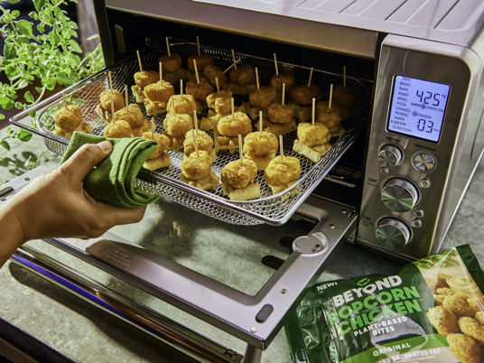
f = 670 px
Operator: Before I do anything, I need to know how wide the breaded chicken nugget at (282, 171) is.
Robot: 3.3 centimeters
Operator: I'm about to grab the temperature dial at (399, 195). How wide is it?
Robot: 4.1 centimeters
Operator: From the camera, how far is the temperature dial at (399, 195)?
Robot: 75.2 centimeters
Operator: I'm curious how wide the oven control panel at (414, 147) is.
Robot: 10.2 centimeters
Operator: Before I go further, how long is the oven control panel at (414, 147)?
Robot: 23.1 centimeters
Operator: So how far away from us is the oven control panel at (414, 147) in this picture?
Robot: 72.4 centimeters
